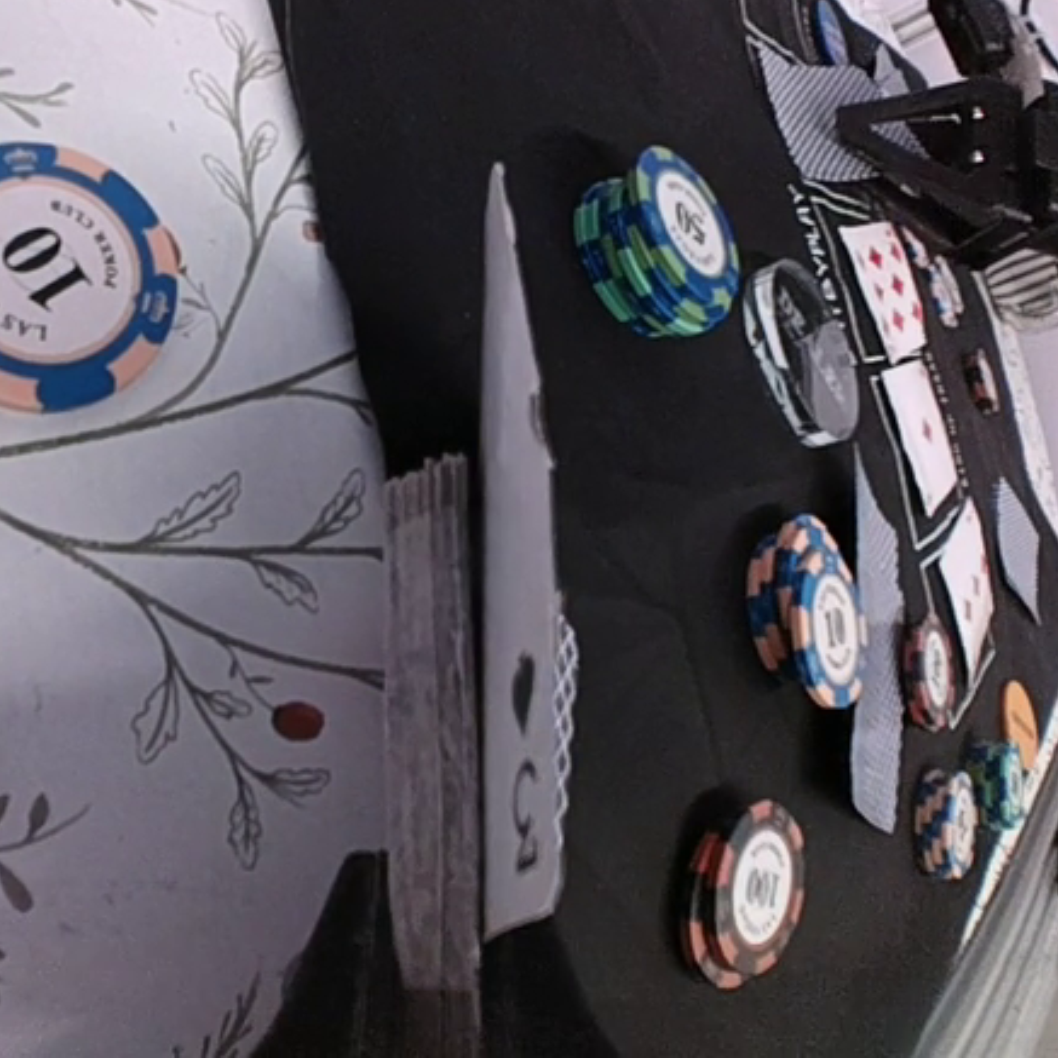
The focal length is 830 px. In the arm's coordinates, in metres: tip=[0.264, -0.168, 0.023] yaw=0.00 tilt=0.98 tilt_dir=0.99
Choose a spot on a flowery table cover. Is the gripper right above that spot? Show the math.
Flowery table cover: at (134, 575)
Going straight down, the gripper lands at: (346, 864)
Offset right in the picture ≈ -0.033 m
Offset up in the picture ≈ 0.038 m
Picture right, in the arm's axes = (cos(yaw), sin(yaw)) = (cos(0.00), sin(0.00)) = (1.000, 0.000)
Picture up, in the arm's axes = (-sin(yaw), cos(yaw)) = (0.000, 1.000)
Move = offset right × picture right + offset up × picture up = -0.033 × (1.000, 0.000) + 0.038 × (0.000, 1.000) = (-0.033, 0.038) m
Goal = tip + move = (0.264, -0.168) + (-0.033, 0.038) = (0.231, -0.130) m
Distance to move = √((-0.033)² + 0.038²) = 0.050 m
Lined up (within 0.02 m)? 0.050 ≥ 0.02, so no
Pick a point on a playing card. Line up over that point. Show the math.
Playing card: at (887, 282)
Going straight down, the gripper lands at: (346, 864)
Offset right in the picture ≈ 0.279 m
Offset up in the picture ≈ 0.206 m
Picture right, in the arm's axes = (cos(yaw), sin(yaw)) = (cos(0.00), sin(0.00)) = (1.000, 0.000)
Picture up, in the arm's axes = (-sin(yaw), cos(yaw)) = (0.000, 1.000)
Move = offset right × picture right + offset up × picture up = 0.279 × (1.000, 0.000) + 0.206 × (0.000, 1.000) = (0.279, 0.206) m
Goal = tip + move = (0.264, -0.168) + (0.279, 0.206) = (0.543, 0.038) m
Distance to move = √(0.279² + 0.206²) = 0.347 m
Lined up already (within 0.02 m)? 0.347 ≥ 0.02, so no
